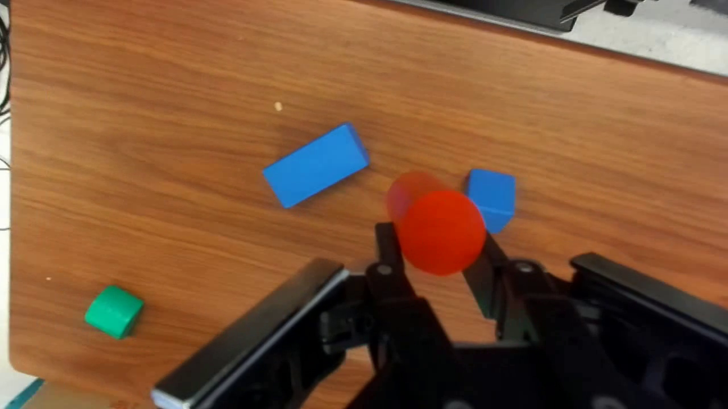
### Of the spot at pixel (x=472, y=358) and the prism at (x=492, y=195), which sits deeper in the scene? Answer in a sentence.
Ranking the spot at pixel (x=472, y=358) and the prism at (x=492, y=195) by depth, the farther comes out as the prism at (x=492, y=195).

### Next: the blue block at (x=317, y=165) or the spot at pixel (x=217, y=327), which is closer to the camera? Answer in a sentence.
Comparing the blue block at (x=317, y=165) with the spot at pixel (x=217, y=327), the nearer to the camera is the blue block at (x=317, y=165).

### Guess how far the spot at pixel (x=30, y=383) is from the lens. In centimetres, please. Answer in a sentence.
In this image, the depth of the spot at pixel (x=30, y=383) is roughly 37.2 centimetres.

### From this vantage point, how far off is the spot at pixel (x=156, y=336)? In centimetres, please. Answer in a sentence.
The z-distance from the camera to the spot at pixel (x=156, y=336) is 32.8 centimetres.

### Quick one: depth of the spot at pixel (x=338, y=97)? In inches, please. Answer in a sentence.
The estimated depth of the spot at pixel (x=338, y=97) from the camera is 10.7 inches.

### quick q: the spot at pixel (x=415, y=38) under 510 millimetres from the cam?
Yes

